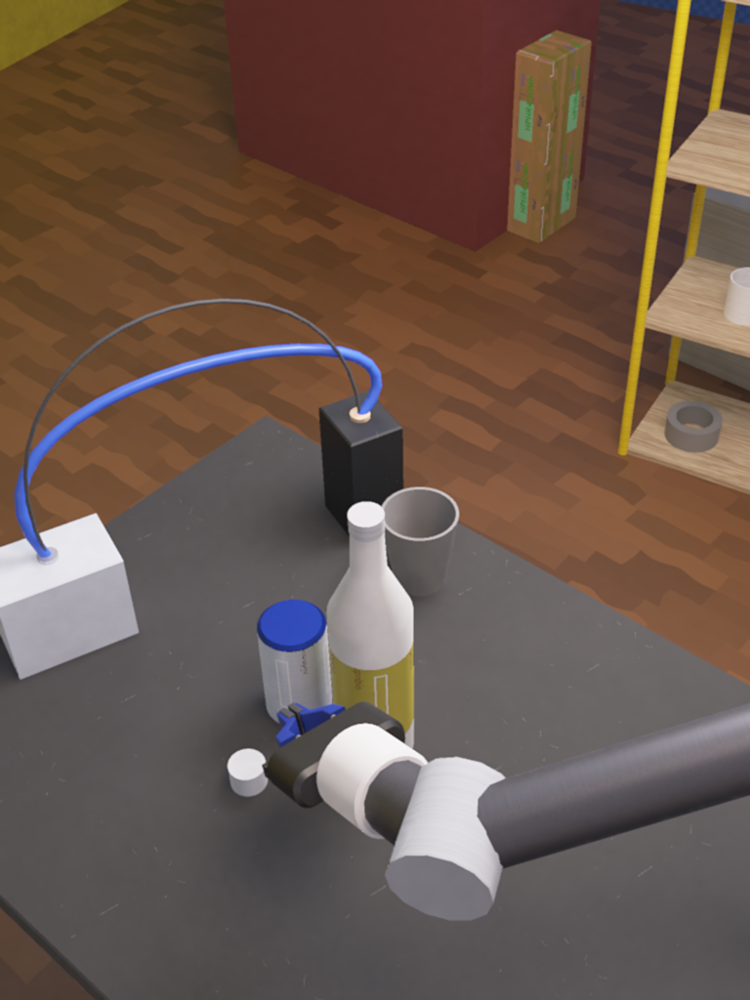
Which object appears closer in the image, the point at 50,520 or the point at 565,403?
the point at 50,520

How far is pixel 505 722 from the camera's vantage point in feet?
4.182

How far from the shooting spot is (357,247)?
3.300m

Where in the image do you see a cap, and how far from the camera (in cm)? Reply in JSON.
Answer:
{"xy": [247, 772], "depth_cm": 120.5}

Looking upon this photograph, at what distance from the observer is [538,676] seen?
1317 mm

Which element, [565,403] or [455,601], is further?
[565,403]

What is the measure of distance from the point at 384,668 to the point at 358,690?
1.49 inches

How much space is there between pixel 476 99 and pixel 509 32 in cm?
16.3

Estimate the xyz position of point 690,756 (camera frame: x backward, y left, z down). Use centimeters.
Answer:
(-85.4, -20.9, 17.0)

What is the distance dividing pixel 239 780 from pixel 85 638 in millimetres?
251

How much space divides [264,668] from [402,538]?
20.7 centimetres

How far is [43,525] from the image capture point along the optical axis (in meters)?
2.552

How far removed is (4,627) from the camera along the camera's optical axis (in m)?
1.275

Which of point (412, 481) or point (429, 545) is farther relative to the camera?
point (412, 481)

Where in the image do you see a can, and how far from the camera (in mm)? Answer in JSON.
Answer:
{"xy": [294, 655], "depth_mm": 1198}

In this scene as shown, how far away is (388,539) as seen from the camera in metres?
1.360

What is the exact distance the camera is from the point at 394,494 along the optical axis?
1384 millimetres

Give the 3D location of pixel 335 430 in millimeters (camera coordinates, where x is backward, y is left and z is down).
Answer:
(-1391, 43, -75)

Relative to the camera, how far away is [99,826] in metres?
1.196
